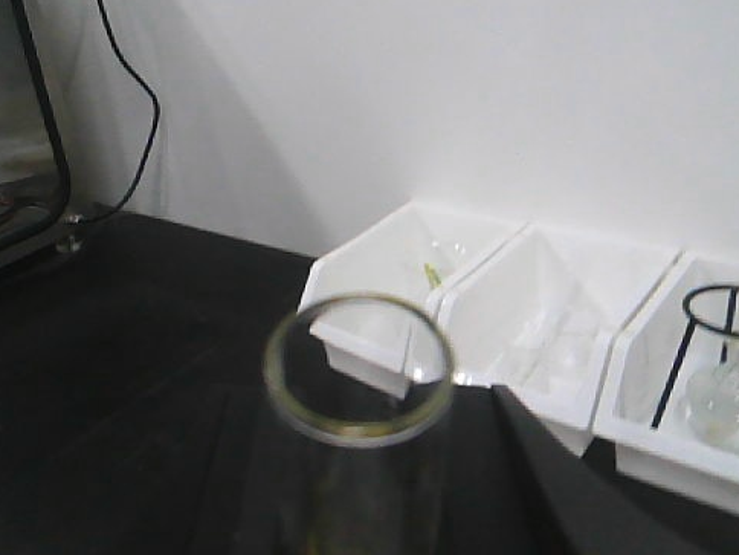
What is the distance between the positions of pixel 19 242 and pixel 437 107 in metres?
0.662

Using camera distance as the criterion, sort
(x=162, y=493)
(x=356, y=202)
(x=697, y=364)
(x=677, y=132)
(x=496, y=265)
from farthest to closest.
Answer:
1. (x=356, y=202)
2. (x=496, y=265)
3. (x=677, y=132)
4. (x=697, y=364)
5. (x=162, y=493)

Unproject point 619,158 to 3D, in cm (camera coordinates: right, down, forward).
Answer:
(24.6, -11.8, 74.7)

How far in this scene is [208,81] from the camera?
1.043 m

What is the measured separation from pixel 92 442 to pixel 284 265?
15.22 inches

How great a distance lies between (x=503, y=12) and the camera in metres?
0.747

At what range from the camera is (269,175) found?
3.462 feet

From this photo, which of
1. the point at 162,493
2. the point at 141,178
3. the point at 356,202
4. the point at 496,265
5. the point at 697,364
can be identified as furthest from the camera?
the point at 141,178

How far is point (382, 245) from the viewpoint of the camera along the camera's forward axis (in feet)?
2.839

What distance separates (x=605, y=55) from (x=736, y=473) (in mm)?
382

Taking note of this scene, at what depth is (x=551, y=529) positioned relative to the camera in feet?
0.263

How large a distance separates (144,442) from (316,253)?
1.336 ft

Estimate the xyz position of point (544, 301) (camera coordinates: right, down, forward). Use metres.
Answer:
(0.192, 0.027, 0.838)

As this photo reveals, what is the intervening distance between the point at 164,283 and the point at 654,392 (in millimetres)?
660

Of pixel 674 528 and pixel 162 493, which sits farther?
pixel 674 528

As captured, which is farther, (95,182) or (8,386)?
(95,182)

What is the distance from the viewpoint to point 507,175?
0.829m

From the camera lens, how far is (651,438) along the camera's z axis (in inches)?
23.16

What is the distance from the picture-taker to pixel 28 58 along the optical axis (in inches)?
40.47

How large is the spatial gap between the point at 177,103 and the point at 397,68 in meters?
0.408

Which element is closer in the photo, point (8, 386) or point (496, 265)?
point (496, 265)

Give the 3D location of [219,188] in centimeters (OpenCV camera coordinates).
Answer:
(-22.8, -13.5, 113.4)

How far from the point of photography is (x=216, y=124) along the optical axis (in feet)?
3.525
